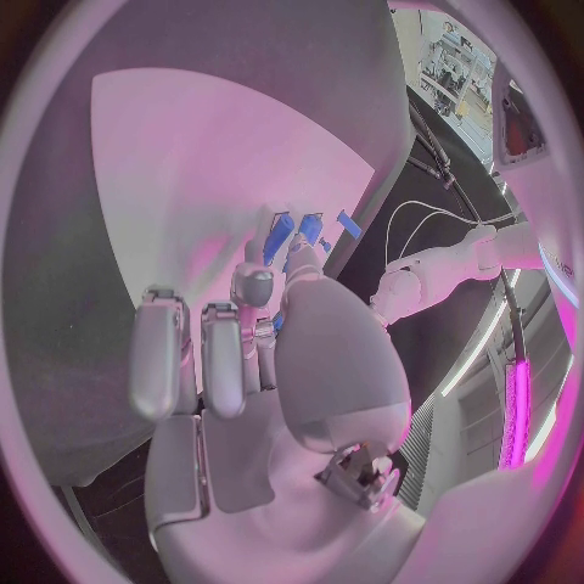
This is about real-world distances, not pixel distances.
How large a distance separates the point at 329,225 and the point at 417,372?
96.8 cm

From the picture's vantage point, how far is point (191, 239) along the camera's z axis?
0.312ft

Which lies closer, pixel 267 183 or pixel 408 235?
pixel 267 183

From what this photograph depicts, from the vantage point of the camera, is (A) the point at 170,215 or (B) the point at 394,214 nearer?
(A) the point at 170,215

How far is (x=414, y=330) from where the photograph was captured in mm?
726

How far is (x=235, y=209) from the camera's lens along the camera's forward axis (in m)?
0.109

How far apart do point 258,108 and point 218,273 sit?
106 millimetres

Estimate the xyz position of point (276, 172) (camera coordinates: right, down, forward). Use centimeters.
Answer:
(-0.7, -7.4, 11.4)

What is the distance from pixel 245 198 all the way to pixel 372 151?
240 mm

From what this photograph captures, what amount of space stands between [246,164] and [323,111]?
0.260 feet

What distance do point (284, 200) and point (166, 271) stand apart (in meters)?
0.108

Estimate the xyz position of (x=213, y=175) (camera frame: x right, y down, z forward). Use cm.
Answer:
(-4.2, -5.4, 8.1)

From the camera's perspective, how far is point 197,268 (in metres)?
0.114

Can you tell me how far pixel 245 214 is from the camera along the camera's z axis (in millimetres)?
119

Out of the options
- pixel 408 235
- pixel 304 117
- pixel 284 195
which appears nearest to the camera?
pixel 304 117

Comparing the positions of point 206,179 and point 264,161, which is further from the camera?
point 264,161

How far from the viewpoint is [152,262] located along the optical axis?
80 millimetres

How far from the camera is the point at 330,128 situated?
12.1 cm

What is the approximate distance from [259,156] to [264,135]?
0.012 metres

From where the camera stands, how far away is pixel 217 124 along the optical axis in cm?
6.3

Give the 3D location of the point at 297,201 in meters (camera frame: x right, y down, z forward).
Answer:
(0.012, -0.074, 0.158)

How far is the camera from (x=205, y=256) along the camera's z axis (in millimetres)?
113

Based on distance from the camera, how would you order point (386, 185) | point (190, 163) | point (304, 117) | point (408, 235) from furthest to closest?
1. point (408, 235)
2. point (386, 185)
3. point (304, 117)
4. point (190, 163)
